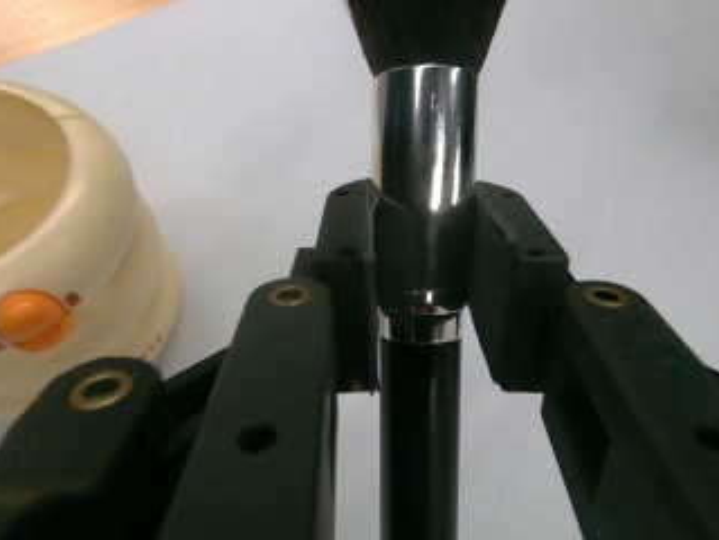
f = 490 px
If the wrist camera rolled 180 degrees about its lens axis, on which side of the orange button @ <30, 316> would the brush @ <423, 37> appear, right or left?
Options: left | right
left
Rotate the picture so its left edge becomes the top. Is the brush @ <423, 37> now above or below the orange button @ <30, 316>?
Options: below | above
below
